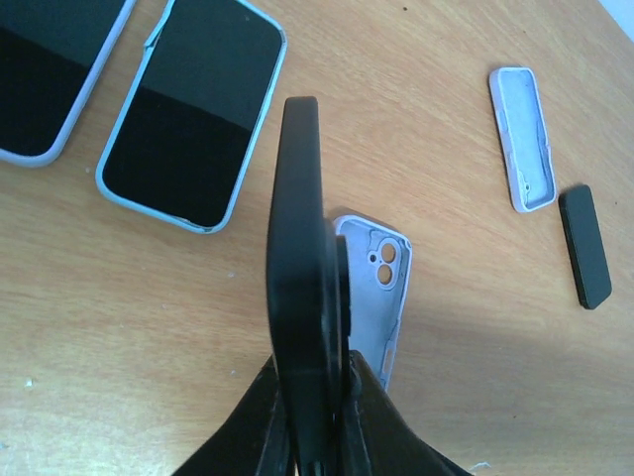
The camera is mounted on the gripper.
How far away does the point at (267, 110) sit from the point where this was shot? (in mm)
About 266 mm.
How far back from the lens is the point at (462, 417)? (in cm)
35.0 cm from the camera.
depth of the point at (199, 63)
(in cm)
Depth: 23.1 cm.
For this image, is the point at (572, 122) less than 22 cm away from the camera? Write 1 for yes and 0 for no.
0
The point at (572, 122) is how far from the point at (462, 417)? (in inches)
That's roughly 15.2 in.
